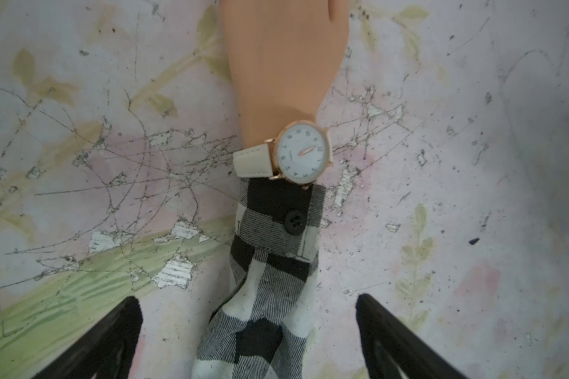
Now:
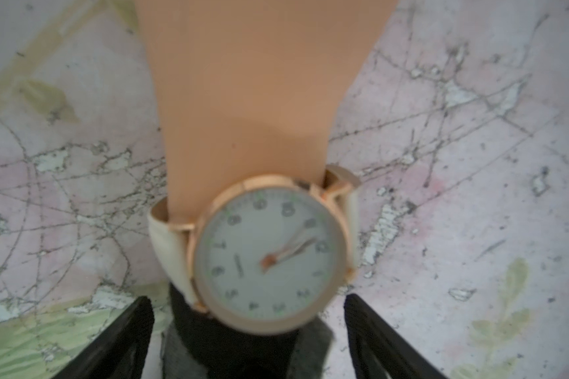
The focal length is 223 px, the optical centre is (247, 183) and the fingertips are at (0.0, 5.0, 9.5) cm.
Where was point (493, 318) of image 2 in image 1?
[413, 244]
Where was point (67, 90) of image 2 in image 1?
[175, 100]
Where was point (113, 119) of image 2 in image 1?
[198, 116]
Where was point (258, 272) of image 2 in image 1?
[297, 158]
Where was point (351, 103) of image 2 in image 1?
[322, 113]
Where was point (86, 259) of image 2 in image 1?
[171, 203]
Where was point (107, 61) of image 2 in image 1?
[198, 86]
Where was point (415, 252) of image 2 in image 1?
[363, 199]
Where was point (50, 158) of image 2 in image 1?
[159, 137]
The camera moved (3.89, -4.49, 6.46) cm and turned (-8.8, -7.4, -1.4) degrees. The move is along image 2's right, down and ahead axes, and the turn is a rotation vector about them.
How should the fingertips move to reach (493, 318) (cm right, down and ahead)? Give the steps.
In image 1: (413, 244)
Lens distortion: small
With the camera's turn undone = (413, 244) rotated by (8.8, 7.4, 1.4) degrees = (455, 218)
Disparity in y = 218 - 318 = -100 px
Pixels from centre = 218 - 183 = 35 px
Depth = (focal length · move down - pixels from centre · move ahead) / disparity = (223 · (-4.49) - 35 · 6.46) / (-100) = (-1001.27 - 226.1) / (-100) = -1227.37 / (-100) = 12.3 cm
Right of the camera ≈ 13.6 cm
Down from the camera ≈ 7.0 cm
From the fingertips = (right, down, depth) - fingertips = (13.6, 7.0, 12.3) - (0.0, 5.0, 9.5) = (13.6, 2.0, 2.8) cm
If I closed now, would that point be between the fingertips? no
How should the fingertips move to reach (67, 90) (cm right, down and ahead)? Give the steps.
In image 1: (175, 100)
Lens distortion: small
With the camera's turn undone = (175, 100) rotated by (8.8, 7.4, 1.4) degrees = (204, 60)
Disparity in x = 204 - 67 = 137 px
Pixels from centre = 204 - 247 = -43 px
Depth = (focal length · move right - pixels from centre · move ahead) / disparity = (223 · 3.89 - (-43) · 6.46) / 137 = (867.47 - (-277.78)) / 137 = 1145.25 / 137 = 8.4 cm
Right of the camera ≈ -6.9 cm
Down from the camera ≈ -3.3 cm
From the fingertips = (right, down, depth) - fingertips = (-6.9, -3.3, 8.4) - (0.0, 5.0, 9.5) = (-6.9, -8.3, -1.1) cm
If I closed now, would that point be between the fingertips? no
